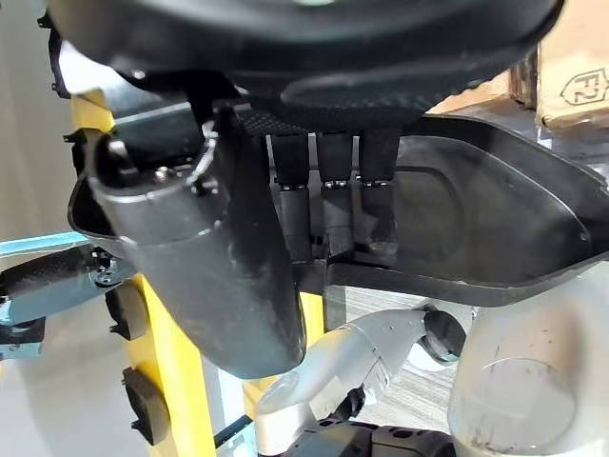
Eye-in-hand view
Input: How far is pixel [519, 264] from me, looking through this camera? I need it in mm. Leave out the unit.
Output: 128
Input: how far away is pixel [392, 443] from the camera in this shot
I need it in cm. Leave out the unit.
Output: 19.9
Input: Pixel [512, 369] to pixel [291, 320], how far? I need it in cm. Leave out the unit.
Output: 15.8
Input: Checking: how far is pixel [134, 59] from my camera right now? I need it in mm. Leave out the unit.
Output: 45
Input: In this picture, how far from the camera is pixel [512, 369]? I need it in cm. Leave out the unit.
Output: 16.6
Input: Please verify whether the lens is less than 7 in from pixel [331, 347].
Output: nope
